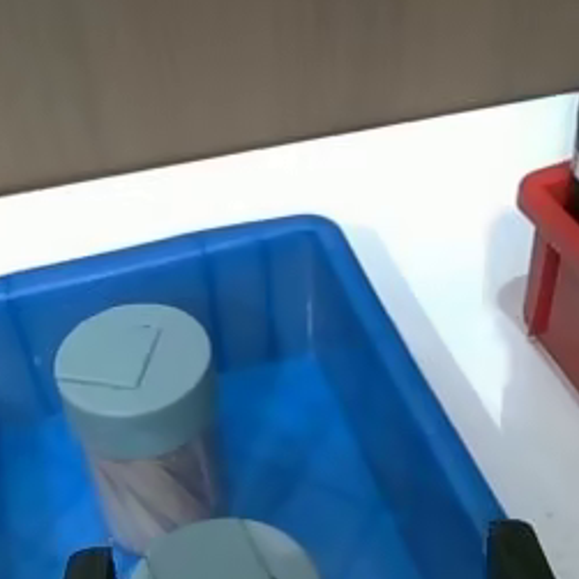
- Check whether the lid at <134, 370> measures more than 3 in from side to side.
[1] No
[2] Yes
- [1] No
